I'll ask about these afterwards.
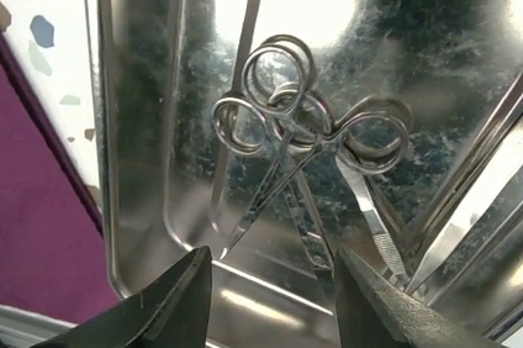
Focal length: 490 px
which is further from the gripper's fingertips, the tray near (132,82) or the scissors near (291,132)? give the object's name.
the tray
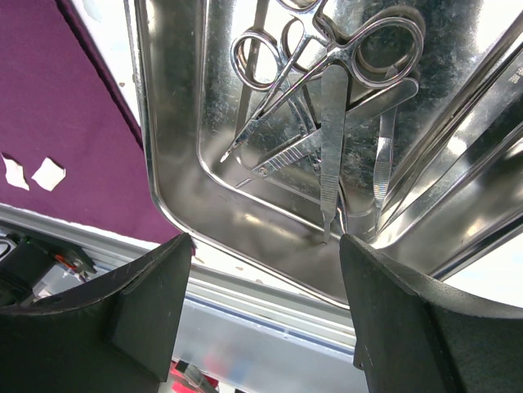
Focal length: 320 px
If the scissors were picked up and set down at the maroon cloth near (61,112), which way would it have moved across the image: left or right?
left
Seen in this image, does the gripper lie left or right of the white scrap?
right
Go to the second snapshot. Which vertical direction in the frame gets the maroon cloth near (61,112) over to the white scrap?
down
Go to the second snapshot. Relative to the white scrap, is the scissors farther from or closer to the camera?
closer
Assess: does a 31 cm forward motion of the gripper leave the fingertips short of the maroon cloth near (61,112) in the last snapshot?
no
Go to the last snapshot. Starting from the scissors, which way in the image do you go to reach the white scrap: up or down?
down
